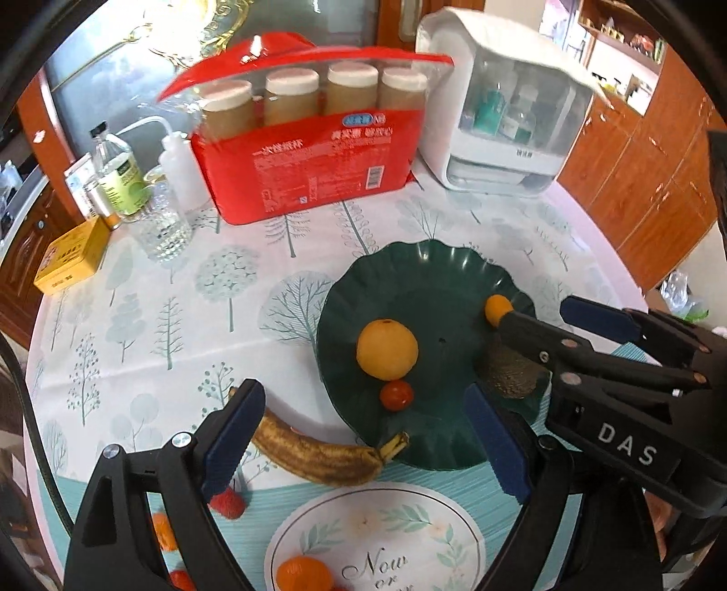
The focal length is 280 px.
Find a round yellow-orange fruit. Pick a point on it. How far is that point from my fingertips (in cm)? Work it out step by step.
Where the fingertips would meet: pixel (361, 381), depth ~ 13.1 cm
Round yellow-orange fruit: pixel (387, 349), depth ~ 22.1 cm
Forward = object depth - fingertip depth = 22.1 - 13.1 = 9.0 cm
Right of the fingertips ~ 2.1 cm
Down from the fingertips ~ -0.2 cm
Total distance = sqrt(forward**2 + right**2 + down**2) = sqrt(9.0**2 + 2.1**2 + (-0.2)**2) = 9.2 cm
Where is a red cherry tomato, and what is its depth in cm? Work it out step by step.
Position in the image: (397, 394)
Opposite edges: (384, 407), (408, 383)
Size in pixels = sqrt((408 - 384)**2 + (407 - 383)**2) = 34 px
Physical size ~ 2.8 cm
Distance from the camera = focal length * physical size / size in pixels = 280 * 2.8 / 34 = 23.1 cm
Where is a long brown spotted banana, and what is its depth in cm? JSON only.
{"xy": [334, 464], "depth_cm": 18.5}
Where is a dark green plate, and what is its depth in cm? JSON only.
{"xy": [430, 286], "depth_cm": 30.1}
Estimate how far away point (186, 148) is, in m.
0.290
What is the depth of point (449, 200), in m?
0.395
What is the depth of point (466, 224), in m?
0.371
